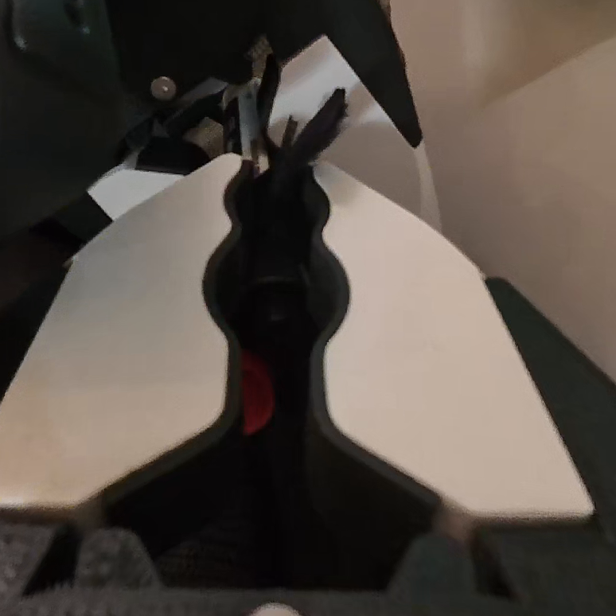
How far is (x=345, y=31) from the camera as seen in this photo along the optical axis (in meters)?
0.138

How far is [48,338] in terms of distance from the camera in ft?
0.276

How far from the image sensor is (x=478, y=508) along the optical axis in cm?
7.0

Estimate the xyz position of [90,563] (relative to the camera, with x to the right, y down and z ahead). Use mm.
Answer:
(-20, 22, 63)

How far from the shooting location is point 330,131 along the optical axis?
13.9 centimetres

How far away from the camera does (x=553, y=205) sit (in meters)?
0.196

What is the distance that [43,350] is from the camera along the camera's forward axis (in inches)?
3.25

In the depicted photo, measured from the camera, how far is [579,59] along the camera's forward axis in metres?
0.204

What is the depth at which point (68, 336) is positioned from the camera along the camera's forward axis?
0.278 ft

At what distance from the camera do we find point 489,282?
9.7cm

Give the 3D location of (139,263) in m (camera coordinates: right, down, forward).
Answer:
(-0.026, -0.008, 0.096)
